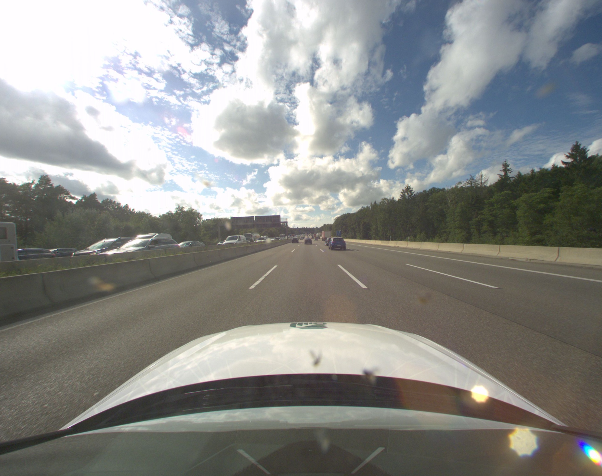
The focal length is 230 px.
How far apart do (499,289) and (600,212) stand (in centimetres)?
4780

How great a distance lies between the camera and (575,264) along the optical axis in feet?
34.4

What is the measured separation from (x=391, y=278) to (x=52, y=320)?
890 centimetres

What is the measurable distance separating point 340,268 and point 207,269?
6.77 m

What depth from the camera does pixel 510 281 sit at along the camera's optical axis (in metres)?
7.37

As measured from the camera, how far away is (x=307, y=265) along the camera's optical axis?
1247cm

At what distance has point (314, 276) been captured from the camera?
909 centimetres

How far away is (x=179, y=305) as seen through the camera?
5286 mm

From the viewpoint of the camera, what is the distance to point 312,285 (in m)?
7.31

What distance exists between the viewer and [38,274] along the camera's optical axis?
523 centimetres

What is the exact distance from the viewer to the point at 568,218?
30137 millimetres

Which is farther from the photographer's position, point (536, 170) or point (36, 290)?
point (536, 170)

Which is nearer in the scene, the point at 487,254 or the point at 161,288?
the point at 161,288

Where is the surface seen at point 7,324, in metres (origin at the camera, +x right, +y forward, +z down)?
(-5.44, 4.12, 1.59)

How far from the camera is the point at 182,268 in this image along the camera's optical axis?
10902 millimetres

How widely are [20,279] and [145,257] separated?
5.40m

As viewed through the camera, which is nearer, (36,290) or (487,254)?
(36,290)

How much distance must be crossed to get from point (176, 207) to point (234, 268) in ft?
210

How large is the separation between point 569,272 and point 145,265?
53.6 feet

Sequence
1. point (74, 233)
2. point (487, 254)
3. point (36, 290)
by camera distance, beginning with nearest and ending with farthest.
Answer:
point (36, 290) → point (487, 254) → point (74, 233)

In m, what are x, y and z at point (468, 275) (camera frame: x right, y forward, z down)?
(6.14, 8.47, 1.45)

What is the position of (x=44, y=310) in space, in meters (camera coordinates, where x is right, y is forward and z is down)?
(-5.82, 5.02, 1.62)

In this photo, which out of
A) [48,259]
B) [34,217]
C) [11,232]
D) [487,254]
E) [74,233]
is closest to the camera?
[48,259]
